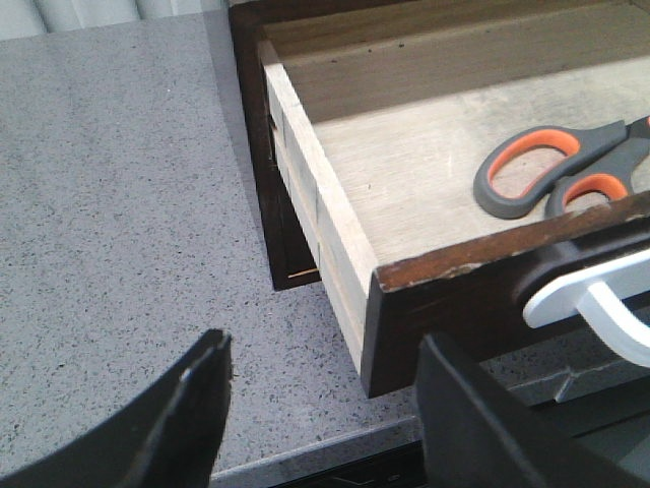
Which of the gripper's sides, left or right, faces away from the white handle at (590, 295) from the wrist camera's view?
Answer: Left.
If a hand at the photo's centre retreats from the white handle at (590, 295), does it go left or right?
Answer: Left.
